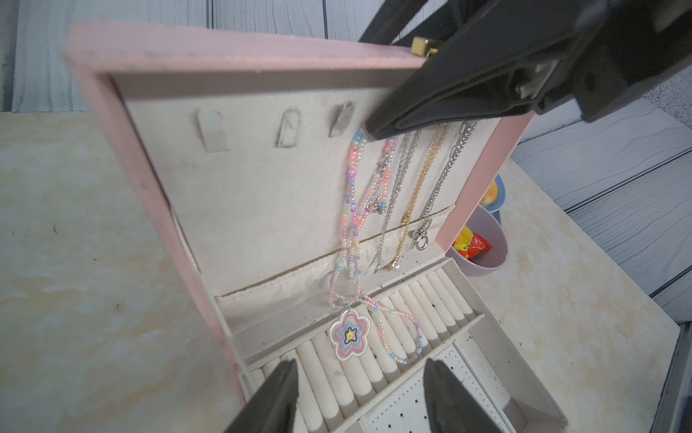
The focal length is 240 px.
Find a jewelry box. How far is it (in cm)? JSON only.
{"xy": [229, 116], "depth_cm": 8.1}
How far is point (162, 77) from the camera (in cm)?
6.4
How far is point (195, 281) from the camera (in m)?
0.108
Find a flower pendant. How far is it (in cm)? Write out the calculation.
Pixel: (349, 329)
Opposite edges: (331, 340), (369, 326)
Size in pixels = sqrt((369 - 331)^2 + (340 - 326)^2) = 40 px
Actual size ≈ 3.4 cm
Distance = focal length * actual size / size in pixels = 240 * 3.4 / 40 = 20.4 cm
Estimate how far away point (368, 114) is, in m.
0.113
